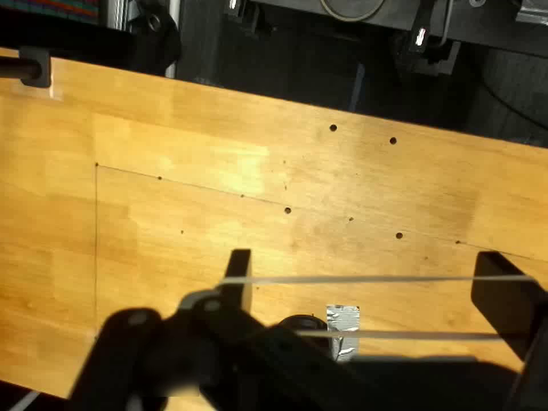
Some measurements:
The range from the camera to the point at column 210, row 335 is 10.6 cm.
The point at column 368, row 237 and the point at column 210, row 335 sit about 50.0 cm from each other.
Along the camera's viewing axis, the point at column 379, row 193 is 56.4 cm out.
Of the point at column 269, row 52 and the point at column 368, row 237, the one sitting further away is the point at column 269, row 52.
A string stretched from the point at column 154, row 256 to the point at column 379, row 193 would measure 35.7 cm.
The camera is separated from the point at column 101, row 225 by 66.7 cm.
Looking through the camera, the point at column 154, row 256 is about 66.2 cm away.
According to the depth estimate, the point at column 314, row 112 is 55.4 cm from the camera.
